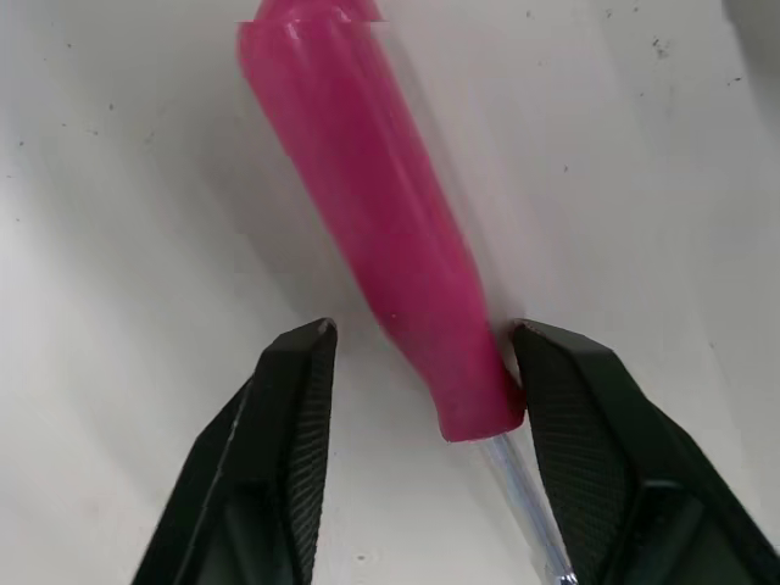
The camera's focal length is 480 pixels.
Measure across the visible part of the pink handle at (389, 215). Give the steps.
True size ≈ 2.0 cm
Edge pixels: (334, 237), (443, 195)
Size in the image = √((443 - 334)² + (237 - 195)²) = 117 px
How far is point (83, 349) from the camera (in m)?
0.107
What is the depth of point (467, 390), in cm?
9.6
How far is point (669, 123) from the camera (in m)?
0.082
